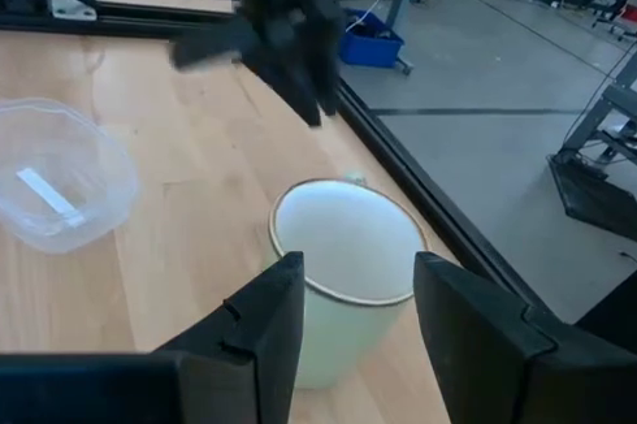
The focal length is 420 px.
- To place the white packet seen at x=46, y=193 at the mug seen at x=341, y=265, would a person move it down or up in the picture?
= down
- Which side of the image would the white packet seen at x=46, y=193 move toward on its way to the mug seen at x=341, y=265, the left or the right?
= right
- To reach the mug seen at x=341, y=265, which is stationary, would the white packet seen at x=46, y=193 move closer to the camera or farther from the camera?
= closer
